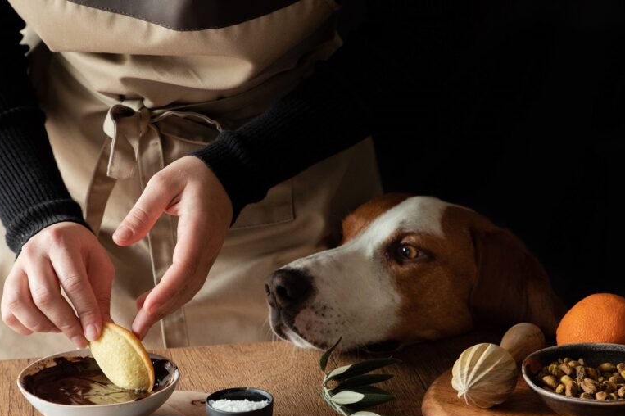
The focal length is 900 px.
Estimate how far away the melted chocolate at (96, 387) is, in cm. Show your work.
Endpoints: (21, 380), (177, 380)
Actual span ~ 19.9 cm
Apparent span = 177 - 21 = 156 px
Depth = focal length * actual span / apparent span = 900 * 19.9 / 156 = 114.8 cm
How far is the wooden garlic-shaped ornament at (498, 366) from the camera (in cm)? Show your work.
Endpoints: (524, 323), (468, 405)
Actual span ~ 13.0 cm
Apparent span = sqrt((524 - 468)**2 + (405 - 323)**2) = 99 px
Depth = focal length * actual span / apparent span = 900 * 13.0 / 99 = 118.2 cm
